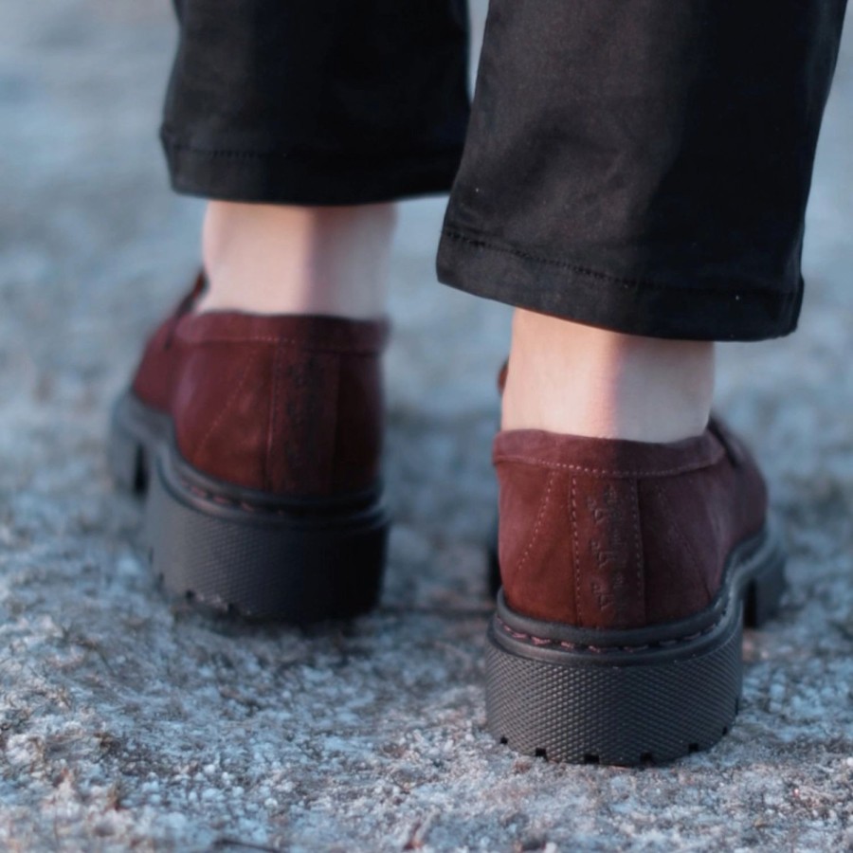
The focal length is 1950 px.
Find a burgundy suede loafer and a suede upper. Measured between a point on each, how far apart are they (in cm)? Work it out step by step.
Burgundy suede loafer: pixel (626, 594), depth ≈ 58.7 cm
Suede upper: pixel (621, 524), depth ≈ 58.6 cm
Offset in the image plane ≈ 2.1 cm
Depth offset = 58.7 − 58.6 = 0.1 cm
Straight-line distance = √(offset in the image plane² + depth offset²) = √(2.1² + 0.1²) = 2.1 cm
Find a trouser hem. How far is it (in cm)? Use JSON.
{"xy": [617, 294], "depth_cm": 54.6}
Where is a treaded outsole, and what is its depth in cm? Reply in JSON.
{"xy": [626, 688], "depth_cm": 58.7}
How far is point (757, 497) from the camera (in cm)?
68.3
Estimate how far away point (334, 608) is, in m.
0.683
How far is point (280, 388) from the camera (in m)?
0.657
